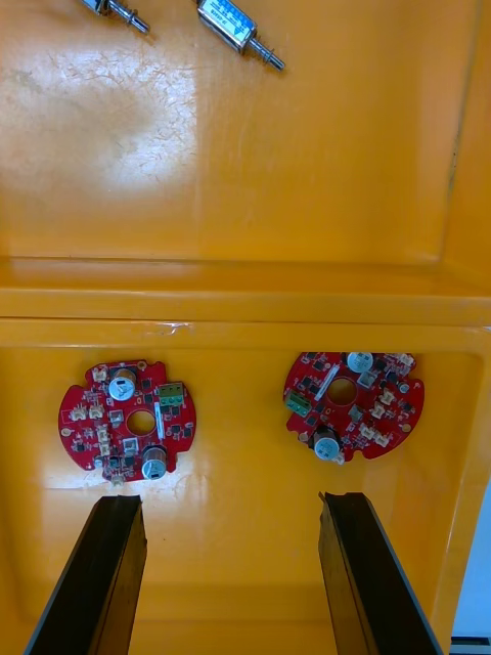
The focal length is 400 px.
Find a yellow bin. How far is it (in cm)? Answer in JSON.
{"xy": [199, 208], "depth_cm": 24.3}
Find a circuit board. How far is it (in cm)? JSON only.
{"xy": [378, 403], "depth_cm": 26.4}
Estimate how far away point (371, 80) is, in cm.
22.4
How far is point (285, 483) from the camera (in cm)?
29.8
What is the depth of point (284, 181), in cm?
23.9
